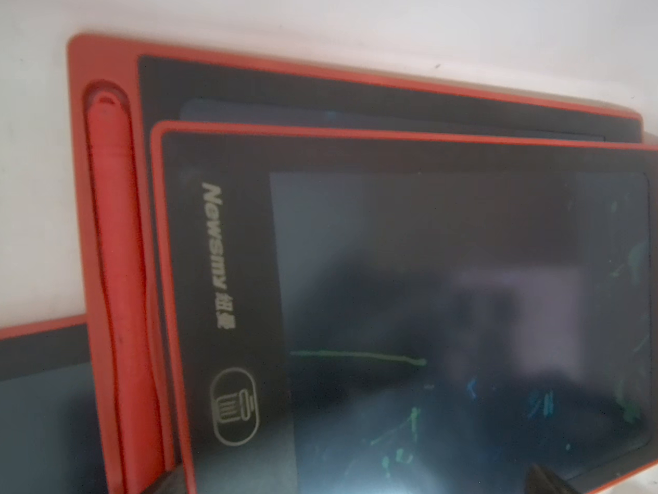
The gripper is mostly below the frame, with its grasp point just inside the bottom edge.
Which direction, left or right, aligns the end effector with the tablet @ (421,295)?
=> right
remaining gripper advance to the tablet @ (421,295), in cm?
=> 4.7
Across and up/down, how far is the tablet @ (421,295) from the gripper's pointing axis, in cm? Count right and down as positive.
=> (2.3, -2.9)
